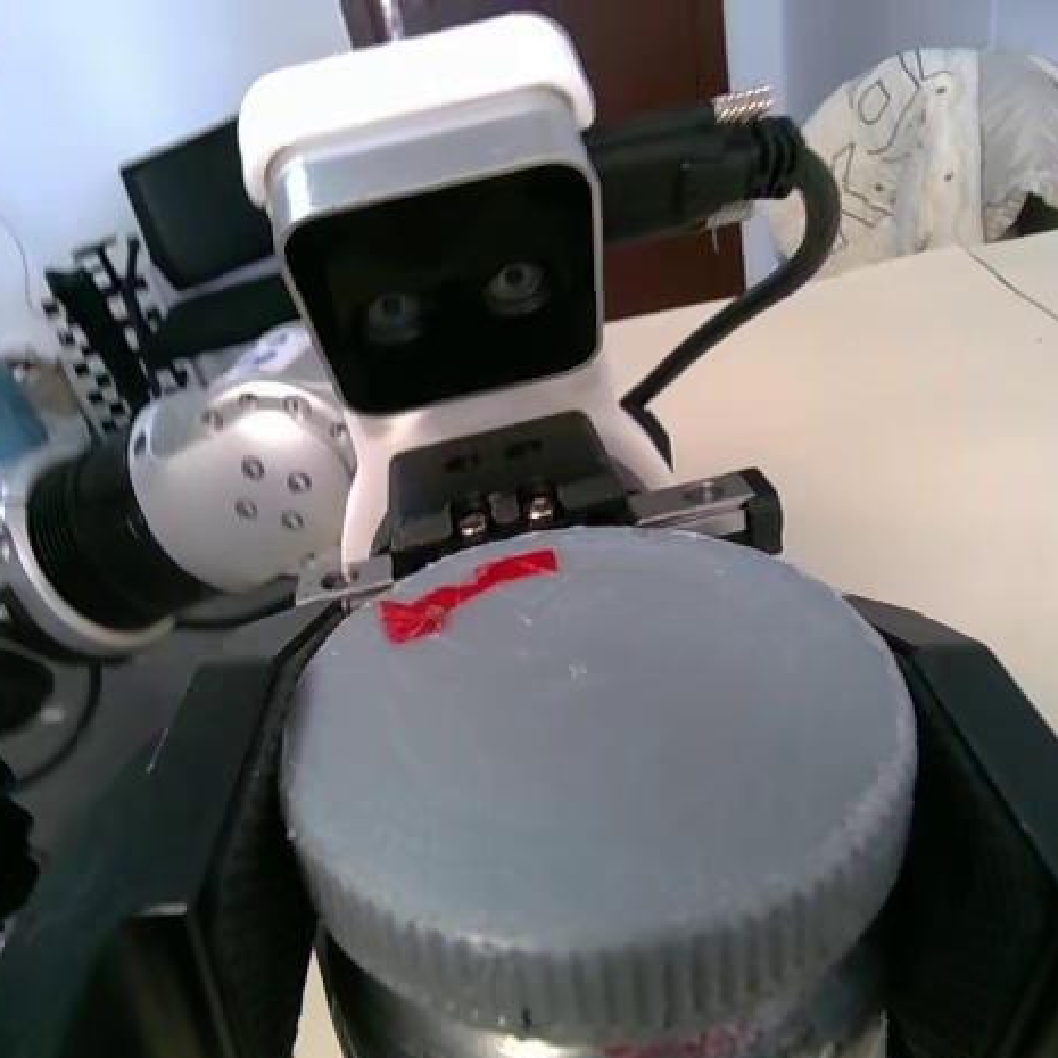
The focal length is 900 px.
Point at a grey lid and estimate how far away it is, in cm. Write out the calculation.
Location: (601, 806)
Edges: (285, 782), (911, 782)
Apparent size = 911 - 285 = 626 px
Physical size ~ 4.5 cm
Distance = focal length * physical size / apparent size = 900 * 4.5 / 626 = 6.5 cm
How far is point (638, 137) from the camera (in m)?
0.14
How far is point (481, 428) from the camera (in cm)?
15.5
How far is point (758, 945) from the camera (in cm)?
5.8
